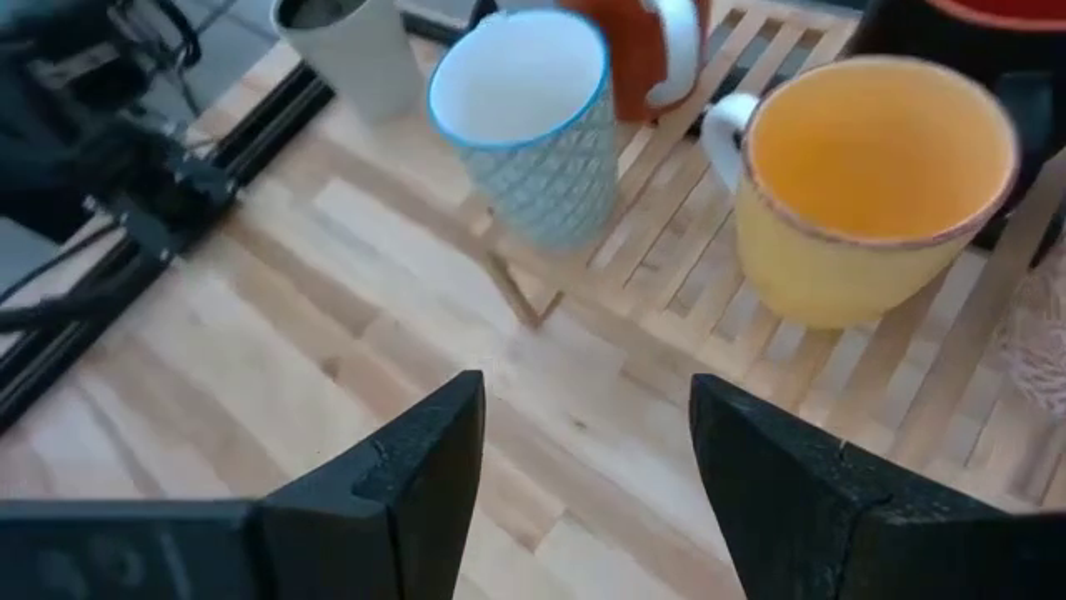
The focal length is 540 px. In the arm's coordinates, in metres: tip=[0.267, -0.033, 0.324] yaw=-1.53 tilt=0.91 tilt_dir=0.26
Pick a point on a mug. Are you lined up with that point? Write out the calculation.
Mug: at (520, 82)
Going straight down, the gripper lands at: (680, 548)
Gap right in the image ≈ -0.037 m
Gap up in the image ≈ 0.179 m
Image right, in the arm's axes = (cos(yaw), sin(yaw)) = (cos(-1.53), sin(-1.53)) = (0.041, -0.999)
Image up, in the arm's axes = (-sin(yaw), cos(yaw)) = (0.999, 0.041)
Move = gap right × image right + gap up × image up = -0.037 × (0.041, -0.999) + 0.179 × (0.999, 0.041) = (0.177, 0.044) m
New position = tip + move = (0.267, -0.033) + (0.177, 0.044) = (0.444, 0.011) m
Length of the move = √(0.177² + 0.044²) = 0.182 m
Lined up (within 0.02 m)? 0.182 ≥ 0.02, so no
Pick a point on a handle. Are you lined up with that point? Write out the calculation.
Handle: at (727, 117)
Going straight down, the gripper lands at: (680, 548)
Gap right in the image ≈ 0.053 m
Gap up in the image ≈ 0.156 m
Image right, in the arm's axes = (cos(yaw), sin(yaw)) = (cos(-1.53), sin(-1.53)) = (0.041, -0.999)
Image up, in the arm's axes = (-sin(yaw), cos(yaw)) = (0.999, 0.041)
Move = gap right × image right + gap up × image up = 0.053 × (0.041, -0.999) + 0.156 × (0.999, 0.041) = (0.158, -0.047) m
New position = tip + move = (0.267, -0.033) + (0.158, -0.047) = (0.425, -0.080) m
Length of the move = √(0.158² + (-0.047)²) = 0.165 m
Lined up (within 0.02 m)? 0.165 ≥ 0.02, so no
